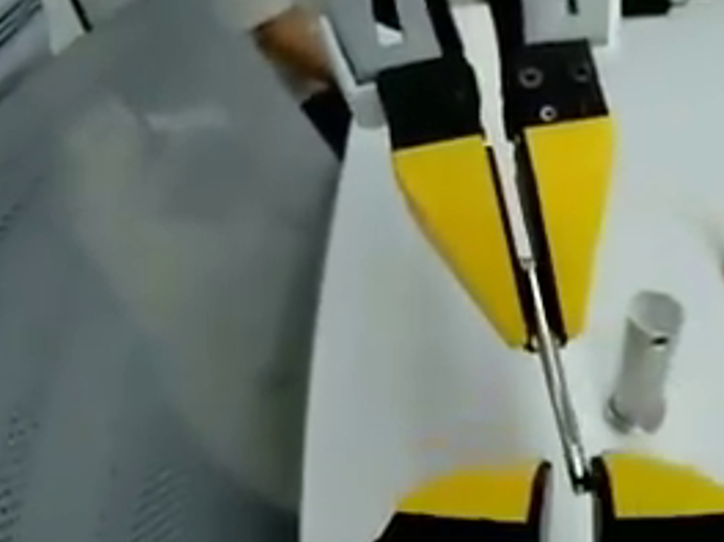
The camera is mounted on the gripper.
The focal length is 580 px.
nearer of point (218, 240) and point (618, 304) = point (618, 304)
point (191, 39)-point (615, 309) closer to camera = point (615, 309)
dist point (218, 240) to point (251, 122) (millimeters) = 86
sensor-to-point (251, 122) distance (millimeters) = 349
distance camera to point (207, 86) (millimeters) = 326
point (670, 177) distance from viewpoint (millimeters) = 316
